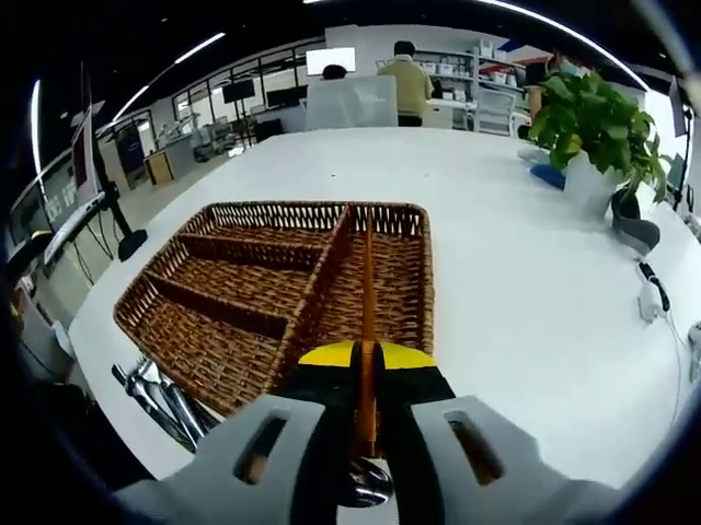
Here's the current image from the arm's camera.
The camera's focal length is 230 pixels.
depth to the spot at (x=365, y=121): 101 cm
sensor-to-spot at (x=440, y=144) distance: 67 cm
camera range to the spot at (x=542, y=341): 16 cm
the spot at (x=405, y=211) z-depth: 27 cm
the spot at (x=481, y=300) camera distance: 21 cm
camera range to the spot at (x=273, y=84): 407 cm
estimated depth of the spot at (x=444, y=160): 55 cm
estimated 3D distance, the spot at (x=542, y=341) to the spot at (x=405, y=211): 22 cm
